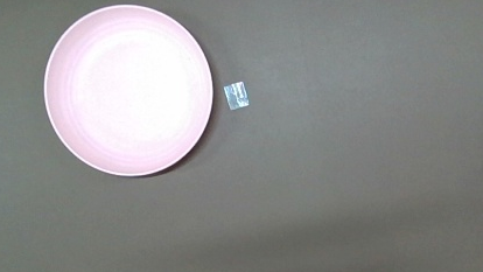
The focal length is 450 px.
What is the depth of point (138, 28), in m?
0.532
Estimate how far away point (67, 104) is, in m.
0.535
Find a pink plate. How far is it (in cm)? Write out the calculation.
Location: (128, 82)
Opposite edges: (128, 5), (128, 175)
Size in pixels = 175 - 5 = 170 px
Physical size ~ 19.7 cm
Distance = focal length * physical size / size in pixels = 450 * 19.7 / 170 = 52.1 cm
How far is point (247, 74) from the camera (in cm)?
54.7
